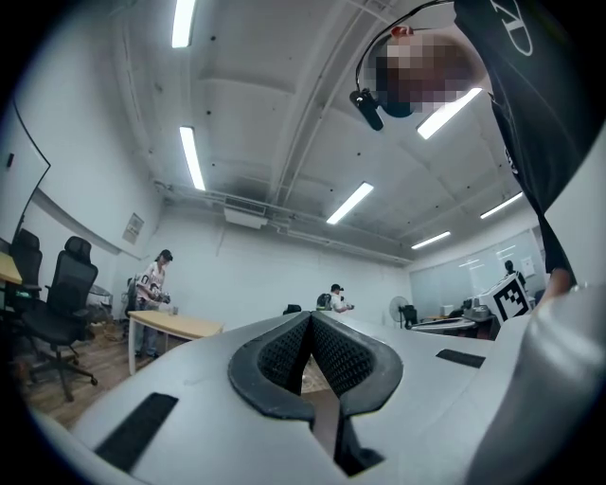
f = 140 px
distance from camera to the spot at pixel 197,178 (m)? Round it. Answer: 1.90 meters
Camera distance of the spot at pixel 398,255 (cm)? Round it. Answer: 498 centimeters
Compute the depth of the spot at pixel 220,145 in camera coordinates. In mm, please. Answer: 2006 millimeters
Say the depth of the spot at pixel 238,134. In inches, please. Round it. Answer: 74 inches
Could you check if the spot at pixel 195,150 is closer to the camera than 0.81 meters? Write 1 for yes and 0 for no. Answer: 0
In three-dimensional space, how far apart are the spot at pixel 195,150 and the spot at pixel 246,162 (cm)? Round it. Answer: 106 centimeters
